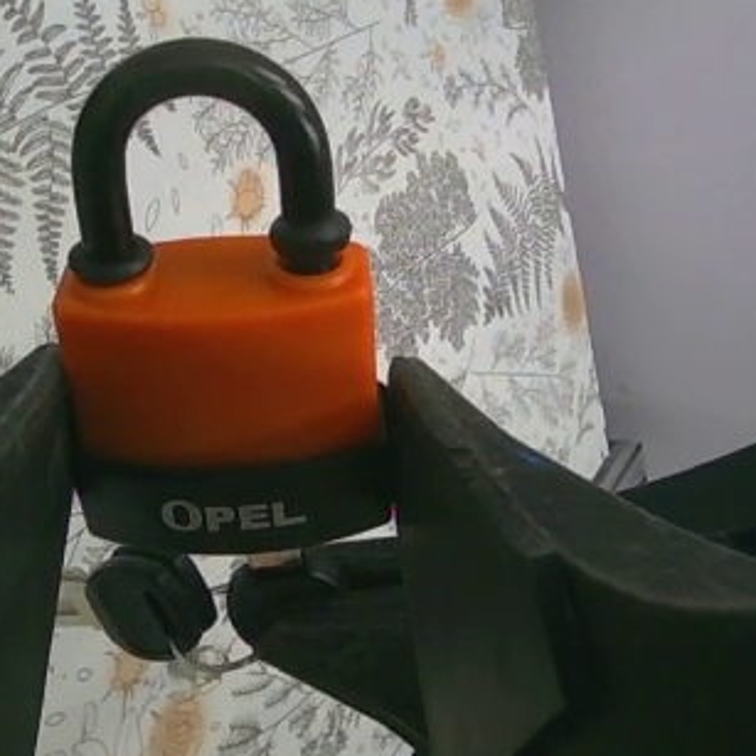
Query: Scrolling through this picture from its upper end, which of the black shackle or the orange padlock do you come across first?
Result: The black shackle
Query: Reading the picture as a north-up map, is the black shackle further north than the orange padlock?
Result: Yes
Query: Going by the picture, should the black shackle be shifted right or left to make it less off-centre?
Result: Right
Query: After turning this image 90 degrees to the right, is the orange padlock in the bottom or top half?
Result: Top
